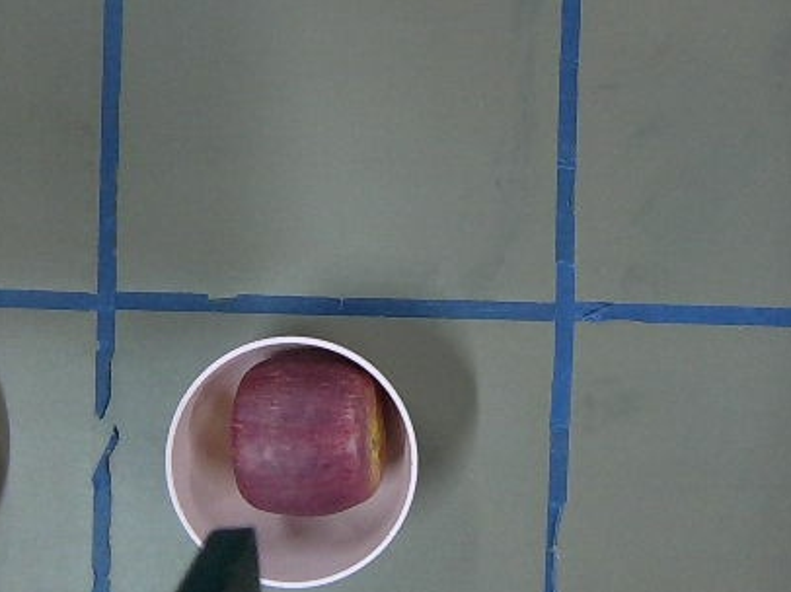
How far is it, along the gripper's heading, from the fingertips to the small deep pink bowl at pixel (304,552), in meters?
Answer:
0.276 m
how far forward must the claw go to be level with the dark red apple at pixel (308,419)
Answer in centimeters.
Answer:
24.6 cm
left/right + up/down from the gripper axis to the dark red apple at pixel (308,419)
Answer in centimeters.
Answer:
8.4 cm left; 5.9 cm down
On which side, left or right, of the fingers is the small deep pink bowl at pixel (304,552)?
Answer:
Left
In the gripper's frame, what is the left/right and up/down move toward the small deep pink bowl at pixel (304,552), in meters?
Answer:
0.092 m left; 0.137 m down
